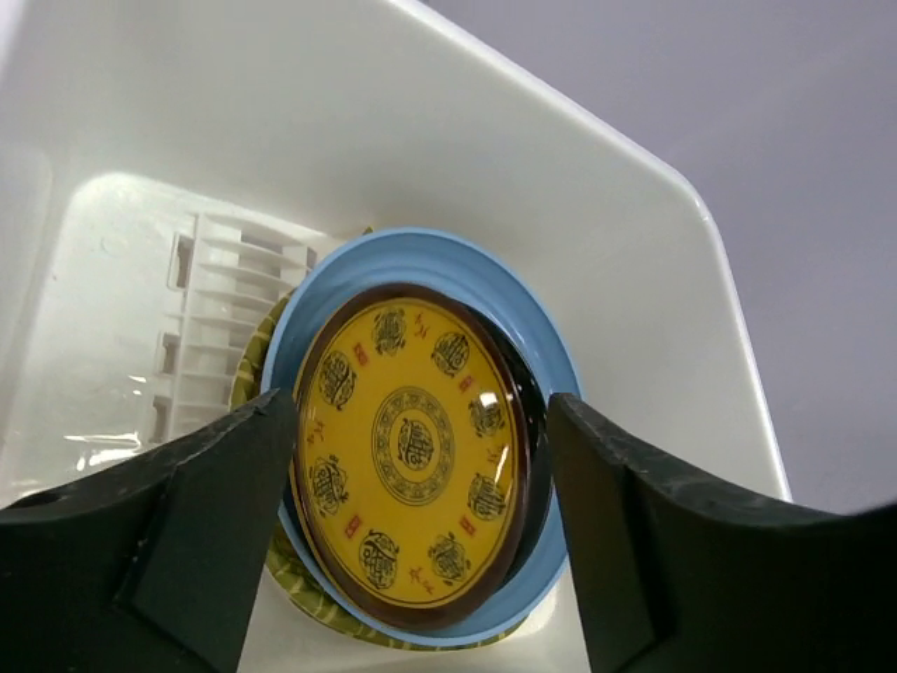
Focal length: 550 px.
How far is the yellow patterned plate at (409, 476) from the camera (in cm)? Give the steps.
Physical size ~ 15.0 cm
Edge pixels: (405, 626), (416, 286)
Apparent size = sqrt((416 - 405)**2 + (626 - 286)**2) = 340 px
Depth = focal length * physical size / apparent size = 550 * 15.0 / 340 = 24.3 cm
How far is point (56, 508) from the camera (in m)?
0.07
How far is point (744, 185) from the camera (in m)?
0.36
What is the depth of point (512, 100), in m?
0.26
